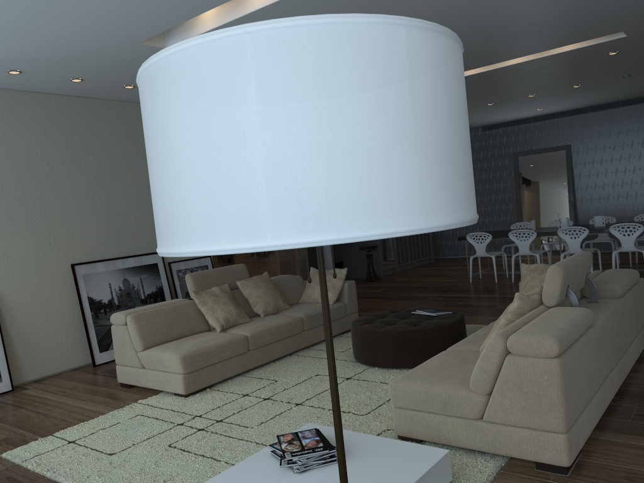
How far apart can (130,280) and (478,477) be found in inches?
194

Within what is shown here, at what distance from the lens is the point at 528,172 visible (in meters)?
12.2

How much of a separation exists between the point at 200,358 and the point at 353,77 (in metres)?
4.10

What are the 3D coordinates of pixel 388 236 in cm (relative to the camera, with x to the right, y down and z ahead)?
(11, -1, 93)

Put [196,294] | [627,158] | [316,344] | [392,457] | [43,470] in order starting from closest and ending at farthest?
[392,457], [43,470], [196,294], [316,344], [627,158]

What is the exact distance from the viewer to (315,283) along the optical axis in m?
6.45

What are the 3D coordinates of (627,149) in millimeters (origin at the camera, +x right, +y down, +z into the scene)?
(6058, -1824, 11043)

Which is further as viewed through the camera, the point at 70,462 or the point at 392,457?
the point at 70,462

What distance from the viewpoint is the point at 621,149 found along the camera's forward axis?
11107mm

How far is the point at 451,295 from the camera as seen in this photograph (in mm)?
8244

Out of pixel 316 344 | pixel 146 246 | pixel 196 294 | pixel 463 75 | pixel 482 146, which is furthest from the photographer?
pixel 482 146

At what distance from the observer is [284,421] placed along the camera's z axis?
151 inches

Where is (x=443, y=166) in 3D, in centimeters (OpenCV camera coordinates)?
(22, -13, 100)

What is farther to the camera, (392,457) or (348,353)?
(348,353)

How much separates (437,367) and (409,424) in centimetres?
40

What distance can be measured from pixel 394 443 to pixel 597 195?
10.3m

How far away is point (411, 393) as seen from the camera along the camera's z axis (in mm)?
3207

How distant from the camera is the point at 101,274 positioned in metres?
6.34

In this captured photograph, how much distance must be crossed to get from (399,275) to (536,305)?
7.63 m

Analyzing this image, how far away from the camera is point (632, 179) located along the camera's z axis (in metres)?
11.0

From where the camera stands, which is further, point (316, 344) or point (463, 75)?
point (316, 344)

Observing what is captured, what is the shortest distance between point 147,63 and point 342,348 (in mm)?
4875

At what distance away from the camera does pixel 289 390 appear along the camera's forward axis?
4.47 m
